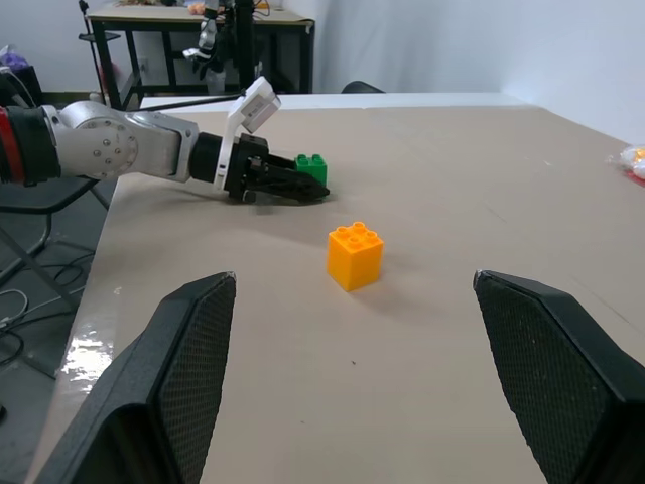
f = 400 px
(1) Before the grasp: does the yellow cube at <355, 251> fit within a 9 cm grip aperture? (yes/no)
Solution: Yes
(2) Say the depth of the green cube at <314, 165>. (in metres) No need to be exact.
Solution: Approx. 0.41 m
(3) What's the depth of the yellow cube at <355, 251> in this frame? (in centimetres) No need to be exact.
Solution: Approx. 29 cm
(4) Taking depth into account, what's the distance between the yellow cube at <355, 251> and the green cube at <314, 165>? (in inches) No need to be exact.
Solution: Approx. 6 in
